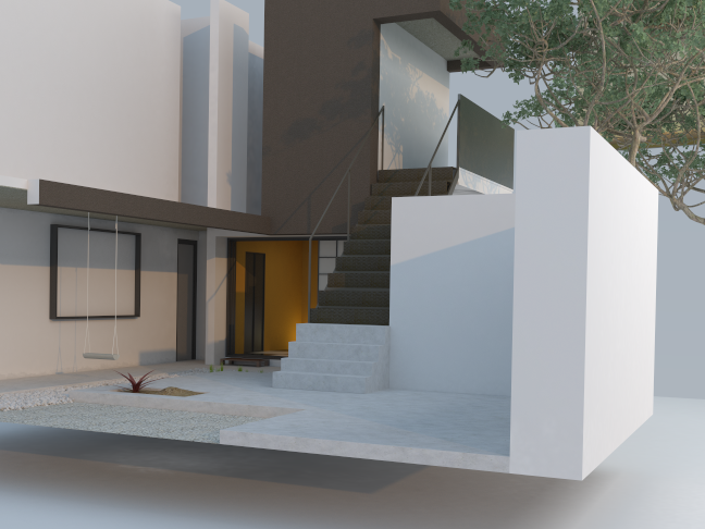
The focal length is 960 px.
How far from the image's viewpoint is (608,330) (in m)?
7.44

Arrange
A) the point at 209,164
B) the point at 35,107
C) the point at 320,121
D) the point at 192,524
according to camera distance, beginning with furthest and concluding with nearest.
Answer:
the point at 209,164, the point at 320,121, the point at 35,107, the point at 192,524

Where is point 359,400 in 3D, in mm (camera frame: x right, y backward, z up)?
(73, -10002, -1414)

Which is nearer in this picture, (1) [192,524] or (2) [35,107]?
(1) [192,524]

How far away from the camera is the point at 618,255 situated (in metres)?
7.85

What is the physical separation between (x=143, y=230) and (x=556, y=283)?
9353 millimetres

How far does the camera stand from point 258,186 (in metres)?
18.2

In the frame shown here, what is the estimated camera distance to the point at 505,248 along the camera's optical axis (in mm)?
10852

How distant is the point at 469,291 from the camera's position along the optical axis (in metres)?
11.0

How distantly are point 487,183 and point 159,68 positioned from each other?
5.47 metres

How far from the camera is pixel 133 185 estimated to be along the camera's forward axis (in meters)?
14.5

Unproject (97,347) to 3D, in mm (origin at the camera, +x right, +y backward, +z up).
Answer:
(-3695, -13653, -1202)

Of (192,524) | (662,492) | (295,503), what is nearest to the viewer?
(192,524)

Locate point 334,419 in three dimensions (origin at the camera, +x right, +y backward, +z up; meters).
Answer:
(-0.16, -8.39, -1.36)

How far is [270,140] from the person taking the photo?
570 inches

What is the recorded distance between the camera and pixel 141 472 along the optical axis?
956 centimetres

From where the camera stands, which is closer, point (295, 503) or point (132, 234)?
point (295, 503)

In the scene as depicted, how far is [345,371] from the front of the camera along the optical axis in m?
10.9

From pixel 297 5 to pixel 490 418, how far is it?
793 cm

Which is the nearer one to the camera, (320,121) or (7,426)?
(7,426)

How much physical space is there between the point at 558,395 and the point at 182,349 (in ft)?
33.4

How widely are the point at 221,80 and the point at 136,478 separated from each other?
25.8ft

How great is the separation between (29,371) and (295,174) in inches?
188
